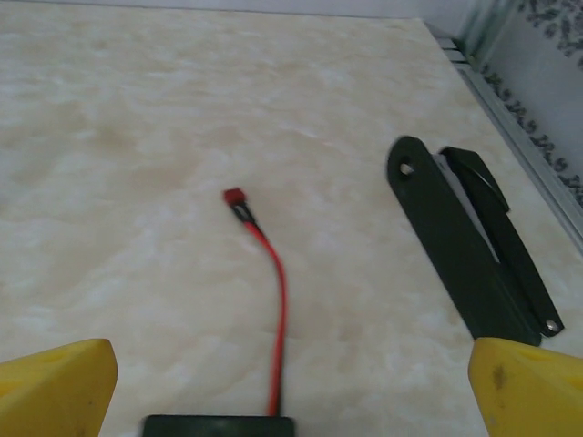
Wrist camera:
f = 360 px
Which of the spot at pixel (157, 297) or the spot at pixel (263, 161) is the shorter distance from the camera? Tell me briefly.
That would be the spot at pixel (157, 297).
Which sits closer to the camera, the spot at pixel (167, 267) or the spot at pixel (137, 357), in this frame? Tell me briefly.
It's the spot at pixel (137, 357).
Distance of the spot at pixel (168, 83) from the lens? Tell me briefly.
I'd estimate 0.323 meters.
